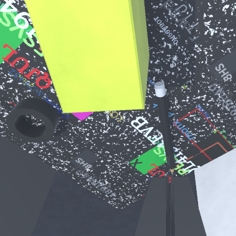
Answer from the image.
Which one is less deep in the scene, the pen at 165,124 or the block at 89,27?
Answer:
the block
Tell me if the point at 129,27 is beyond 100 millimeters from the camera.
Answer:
yep
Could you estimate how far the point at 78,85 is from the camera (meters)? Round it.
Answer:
0.19 meters
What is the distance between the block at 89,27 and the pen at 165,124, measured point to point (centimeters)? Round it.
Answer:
17 centimeters
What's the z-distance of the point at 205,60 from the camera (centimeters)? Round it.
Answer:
27 centimeters
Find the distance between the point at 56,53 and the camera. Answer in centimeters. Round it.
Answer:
18 centimeters
